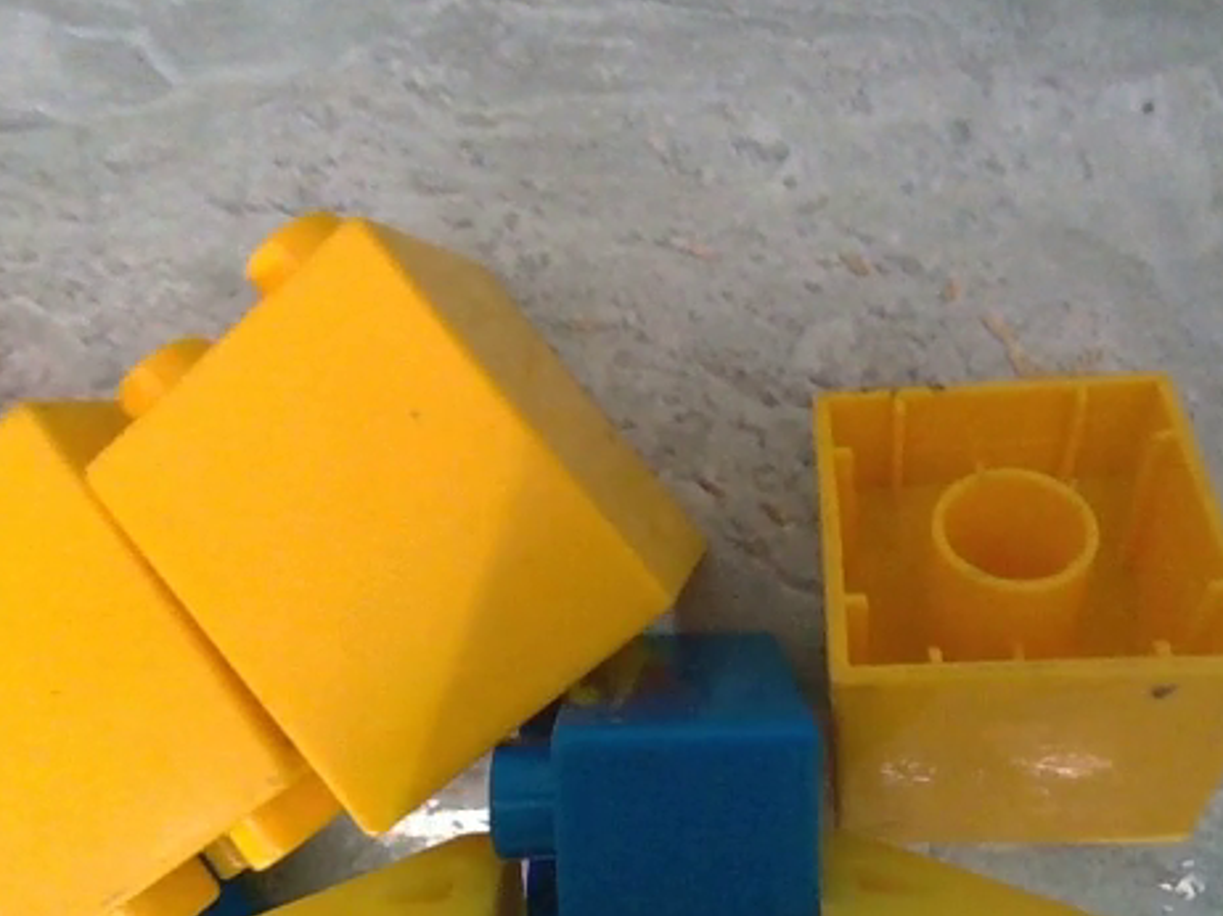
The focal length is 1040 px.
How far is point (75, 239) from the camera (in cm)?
11.5
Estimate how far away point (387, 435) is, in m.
0.079
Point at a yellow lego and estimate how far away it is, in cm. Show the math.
Pixel: (1046, 546)
Endpoints: (1037, 383), (1065, 840)
Size in pixels = √((1065 − 1037)² + (840 − 383)²) = 458 px
Real size ≈ 4.1 cm
Depth = focal length × real size / size in pixels = 1040 × 4.1 / 458 = 9.3 cm
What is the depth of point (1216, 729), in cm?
7.8
